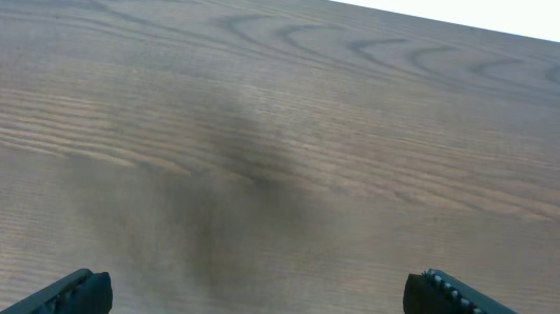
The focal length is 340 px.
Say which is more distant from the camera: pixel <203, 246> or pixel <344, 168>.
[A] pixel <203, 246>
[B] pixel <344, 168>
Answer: [B]
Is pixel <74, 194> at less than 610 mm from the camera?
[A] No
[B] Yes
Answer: [B]
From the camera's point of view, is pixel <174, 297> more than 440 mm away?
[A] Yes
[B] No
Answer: [B]
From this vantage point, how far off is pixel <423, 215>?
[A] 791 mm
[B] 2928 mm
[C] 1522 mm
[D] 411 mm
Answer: [D]
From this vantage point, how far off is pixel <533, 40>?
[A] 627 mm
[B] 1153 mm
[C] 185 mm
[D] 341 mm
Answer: [A]
